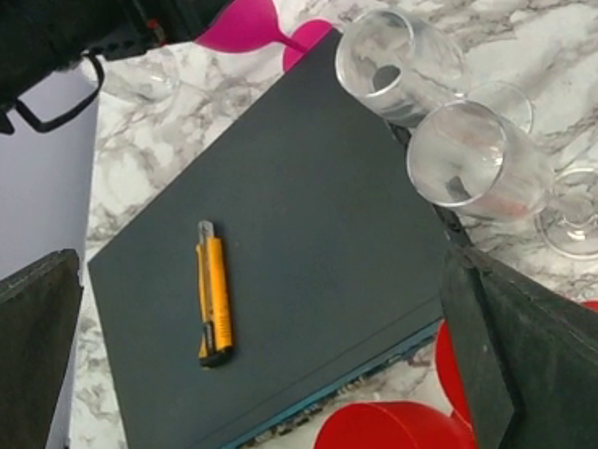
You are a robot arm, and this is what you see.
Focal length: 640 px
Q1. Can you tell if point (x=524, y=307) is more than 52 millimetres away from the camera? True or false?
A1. true

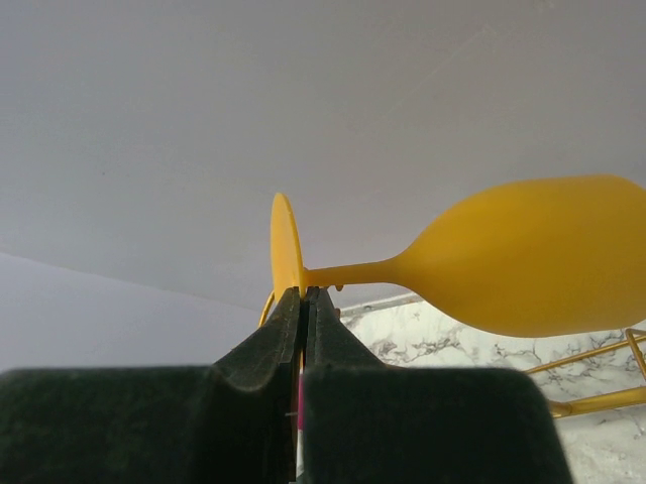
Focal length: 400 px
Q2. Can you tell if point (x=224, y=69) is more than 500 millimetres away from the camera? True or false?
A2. false

